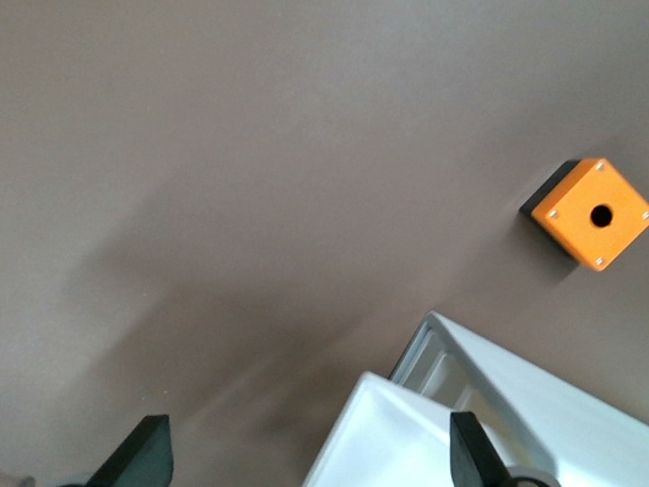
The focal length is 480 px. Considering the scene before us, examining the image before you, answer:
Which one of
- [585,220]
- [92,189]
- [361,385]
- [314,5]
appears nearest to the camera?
[361,385]

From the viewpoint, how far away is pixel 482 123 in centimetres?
46.4

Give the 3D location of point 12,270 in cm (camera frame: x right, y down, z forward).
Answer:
(-32.0, 2.8, 49.5)

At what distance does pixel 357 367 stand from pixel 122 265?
0.27 m

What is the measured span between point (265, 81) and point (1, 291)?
0.35m

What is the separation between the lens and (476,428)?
0.13 m

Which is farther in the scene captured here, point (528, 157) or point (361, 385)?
point (528, 157)

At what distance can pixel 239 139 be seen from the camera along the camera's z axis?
470 millimetres

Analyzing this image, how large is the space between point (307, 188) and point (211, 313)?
6.49 inches

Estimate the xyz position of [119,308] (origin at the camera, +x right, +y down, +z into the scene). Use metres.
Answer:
(-0.213, 0.068, 0.500)

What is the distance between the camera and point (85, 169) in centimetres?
47.8

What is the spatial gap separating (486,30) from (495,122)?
87mm

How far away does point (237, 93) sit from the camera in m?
0.46

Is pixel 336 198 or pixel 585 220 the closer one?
pixel 585 220

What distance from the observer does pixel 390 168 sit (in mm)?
473

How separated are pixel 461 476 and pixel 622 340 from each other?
0.47 metres

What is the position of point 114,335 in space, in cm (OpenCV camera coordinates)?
(-22.1, 9.7, 50.5)

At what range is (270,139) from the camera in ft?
1.54

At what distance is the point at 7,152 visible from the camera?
18.74 inches

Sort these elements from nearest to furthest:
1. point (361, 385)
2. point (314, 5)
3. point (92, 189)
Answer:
point (361, 385)
point (314, 5)
point (92, 189)

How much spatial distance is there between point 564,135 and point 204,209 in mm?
368

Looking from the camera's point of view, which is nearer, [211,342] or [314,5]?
[314,5]

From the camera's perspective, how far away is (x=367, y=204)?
0.48m
